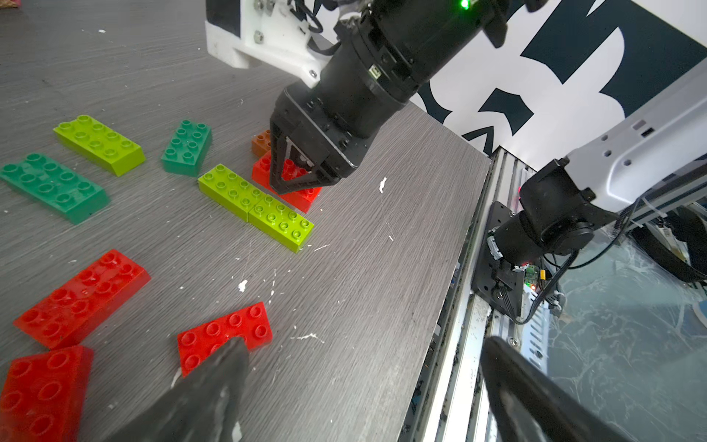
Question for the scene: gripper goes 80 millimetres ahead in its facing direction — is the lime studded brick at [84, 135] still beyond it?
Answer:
Yes
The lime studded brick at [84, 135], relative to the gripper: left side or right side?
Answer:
Left
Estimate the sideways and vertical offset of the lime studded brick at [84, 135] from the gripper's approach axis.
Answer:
Left by 270 millimetres, up by 42 millimetres
